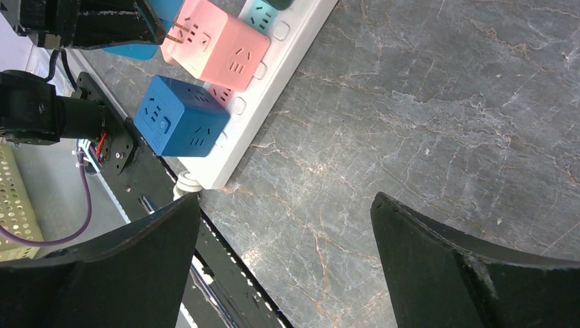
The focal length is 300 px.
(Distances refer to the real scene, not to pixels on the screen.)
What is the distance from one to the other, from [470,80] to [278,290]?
270 millimetres

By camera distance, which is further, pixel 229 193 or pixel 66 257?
pixel 229 193

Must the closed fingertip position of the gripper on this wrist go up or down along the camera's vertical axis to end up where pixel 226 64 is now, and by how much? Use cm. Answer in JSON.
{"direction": "up", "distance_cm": 10.5}

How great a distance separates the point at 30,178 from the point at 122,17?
0.638 metres

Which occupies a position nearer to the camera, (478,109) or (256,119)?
(478,109)

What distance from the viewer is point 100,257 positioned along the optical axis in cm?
7.2

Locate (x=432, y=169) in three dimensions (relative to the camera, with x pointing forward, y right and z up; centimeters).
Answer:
(24.3, 11.9, -0.3)

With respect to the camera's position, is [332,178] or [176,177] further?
[176,177]

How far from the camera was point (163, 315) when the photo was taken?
104mm

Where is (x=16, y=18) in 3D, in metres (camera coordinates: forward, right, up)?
(0.146, -0.135, 0.073)

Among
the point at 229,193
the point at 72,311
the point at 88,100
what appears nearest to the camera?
the point at 72,311

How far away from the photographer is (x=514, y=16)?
21.4 centimetres

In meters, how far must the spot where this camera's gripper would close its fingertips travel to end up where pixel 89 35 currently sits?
0.159

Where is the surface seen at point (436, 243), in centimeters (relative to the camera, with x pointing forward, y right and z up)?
(8.5, 4.3, -2.3)

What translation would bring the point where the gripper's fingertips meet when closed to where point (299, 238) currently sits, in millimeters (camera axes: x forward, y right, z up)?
(159, 13, -60)

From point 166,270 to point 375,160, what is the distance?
0.677 ft

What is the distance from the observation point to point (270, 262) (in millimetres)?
327

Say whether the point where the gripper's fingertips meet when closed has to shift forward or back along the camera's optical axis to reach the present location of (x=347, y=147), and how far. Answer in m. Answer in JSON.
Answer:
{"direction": "forward", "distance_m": 0.130}

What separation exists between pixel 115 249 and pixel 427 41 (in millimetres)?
262

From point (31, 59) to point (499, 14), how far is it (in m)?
0.814

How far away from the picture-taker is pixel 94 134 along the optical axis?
0.460 meters

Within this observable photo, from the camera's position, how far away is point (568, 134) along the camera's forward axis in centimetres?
20.1

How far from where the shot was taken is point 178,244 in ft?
0.387

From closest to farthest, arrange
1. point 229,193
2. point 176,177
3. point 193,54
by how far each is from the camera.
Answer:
1. point 193,54
2. point 229,193
3. point 176,177

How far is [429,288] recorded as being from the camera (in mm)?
89

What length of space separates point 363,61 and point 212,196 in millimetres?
233

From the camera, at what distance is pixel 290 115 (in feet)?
1.017
